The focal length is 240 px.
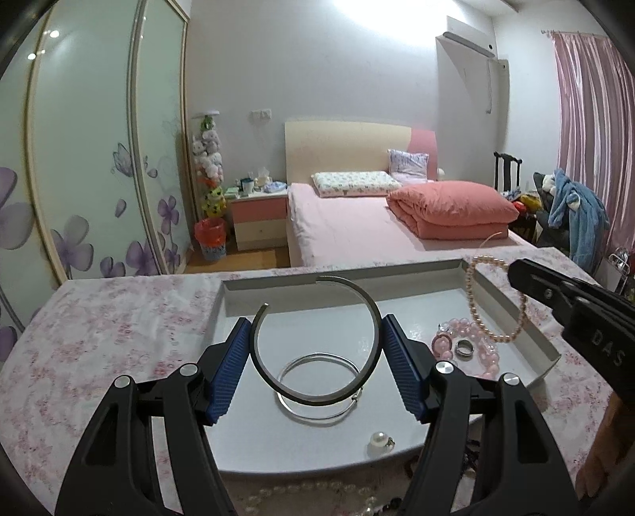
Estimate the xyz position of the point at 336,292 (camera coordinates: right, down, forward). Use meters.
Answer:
(0.024, 0.041, 0.290)

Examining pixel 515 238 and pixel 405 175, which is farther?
pixel 405 175

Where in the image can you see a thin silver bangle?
(293, 409)

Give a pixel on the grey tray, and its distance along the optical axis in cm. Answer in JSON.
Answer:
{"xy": [512, 305], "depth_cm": 21.8}

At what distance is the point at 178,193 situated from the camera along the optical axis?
1.706 meters

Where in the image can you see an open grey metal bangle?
(368, 305)

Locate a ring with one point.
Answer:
[464,348]

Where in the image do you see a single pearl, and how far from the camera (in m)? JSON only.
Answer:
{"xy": [377, 440], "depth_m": 0.134}

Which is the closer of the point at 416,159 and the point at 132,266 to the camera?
the point at 132,266

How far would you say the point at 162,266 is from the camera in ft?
4.549

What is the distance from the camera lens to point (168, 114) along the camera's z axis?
137.5cm

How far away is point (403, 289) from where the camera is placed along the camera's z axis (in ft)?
0.981

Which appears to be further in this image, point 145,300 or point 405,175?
point 405,175

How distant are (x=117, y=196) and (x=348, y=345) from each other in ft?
4.373

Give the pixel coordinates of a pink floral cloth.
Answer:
(99, 337)

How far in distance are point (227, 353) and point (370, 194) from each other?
1817mm

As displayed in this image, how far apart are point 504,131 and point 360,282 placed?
10.881ft

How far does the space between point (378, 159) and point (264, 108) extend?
1129 mm

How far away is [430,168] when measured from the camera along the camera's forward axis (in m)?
2.151

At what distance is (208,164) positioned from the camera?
5.726ft

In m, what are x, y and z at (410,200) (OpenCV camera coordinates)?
(0.519, -0.319, 1.263)

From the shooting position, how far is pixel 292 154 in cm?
196.2

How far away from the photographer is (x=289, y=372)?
0.202m
